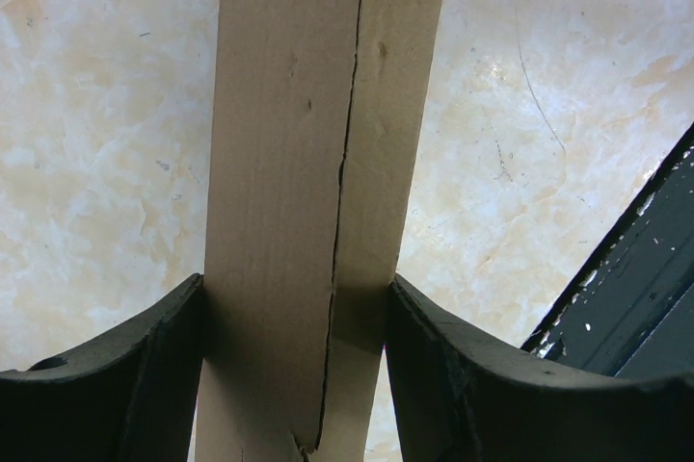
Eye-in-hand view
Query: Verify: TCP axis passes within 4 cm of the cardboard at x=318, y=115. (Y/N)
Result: N
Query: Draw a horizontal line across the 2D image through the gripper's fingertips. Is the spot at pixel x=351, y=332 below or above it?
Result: below
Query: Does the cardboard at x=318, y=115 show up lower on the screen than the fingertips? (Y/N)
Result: N
